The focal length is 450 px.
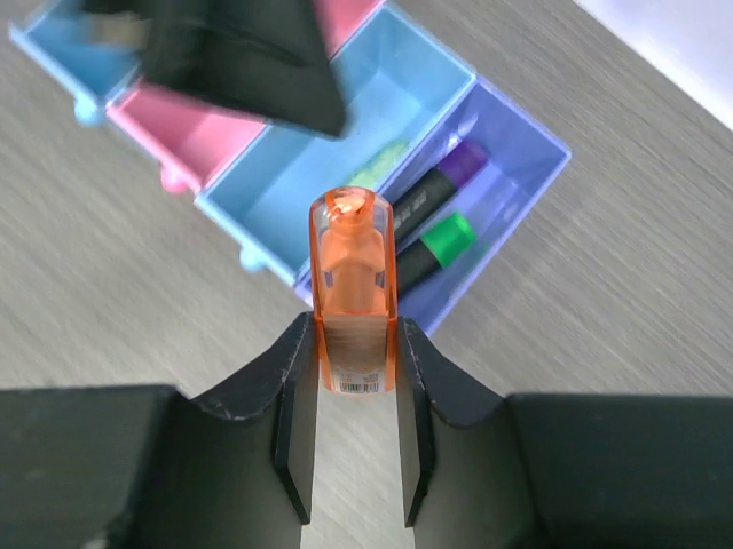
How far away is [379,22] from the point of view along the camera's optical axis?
0.280 m

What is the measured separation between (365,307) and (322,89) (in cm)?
9.0

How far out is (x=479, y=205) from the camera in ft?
1.079

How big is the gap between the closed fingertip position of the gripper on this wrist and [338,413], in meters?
0.181

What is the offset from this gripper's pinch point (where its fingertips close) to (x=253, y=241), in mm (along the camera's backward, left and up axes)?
(-100, 61, 36)

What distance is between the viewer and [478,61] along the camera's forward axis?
0.348 metres

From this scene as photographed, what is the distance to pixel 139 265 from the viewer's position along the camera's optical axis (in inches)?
12.59

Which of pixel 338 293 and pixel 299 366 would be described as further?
pixel 338 293

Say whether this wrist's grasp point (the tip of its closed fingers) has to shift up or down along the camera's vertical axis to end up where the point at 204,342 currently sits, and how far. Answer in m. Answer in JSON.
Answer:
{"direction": "down", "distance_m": 0.030}

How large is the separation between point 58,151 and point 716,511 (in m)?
0.406

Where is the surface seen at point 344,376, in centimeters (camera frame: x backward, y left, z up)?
(-14.4, 0.8, -3.3)

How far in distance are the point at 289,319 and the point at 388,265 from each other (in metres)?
0.203

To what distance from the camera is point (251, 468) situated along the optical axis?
6.0 cm

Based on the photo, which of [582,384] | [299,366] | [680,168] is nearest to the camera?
[299,366]

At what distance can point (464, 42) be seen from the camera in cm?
35.0

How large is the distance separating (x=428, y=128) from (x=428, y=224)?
7.9cm

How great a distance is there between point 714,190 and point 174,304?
41.3cm

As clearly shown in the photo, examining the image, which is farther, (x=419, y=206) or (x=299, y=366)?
(x=419, y=206)

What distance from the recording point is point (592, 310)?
32.6 cm

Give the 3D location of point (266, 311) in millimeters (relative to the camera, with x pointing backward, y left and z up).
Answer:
(-318, 72, -27)

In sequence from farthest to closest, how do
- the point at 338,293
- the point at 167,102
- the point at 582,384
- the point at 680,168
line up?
the point at 680,168, the point at 582,384, the point at 167,102, the point at 338,293

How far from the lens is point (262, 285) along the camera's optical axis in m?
0.321

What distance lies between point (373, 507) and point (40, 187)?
0.331m

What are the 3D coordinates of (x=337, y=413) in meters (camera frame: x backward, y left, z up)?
(-0.311, 0.021, -0.097)

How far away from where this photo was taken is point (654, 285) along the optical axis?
12.97 inches

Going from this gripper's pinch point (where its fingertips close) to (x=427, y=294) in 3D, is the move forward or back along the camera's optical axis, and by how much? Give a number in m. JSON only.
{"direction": "forward", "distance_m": 0.170}

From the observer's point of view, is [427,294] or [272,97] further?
[427,294]
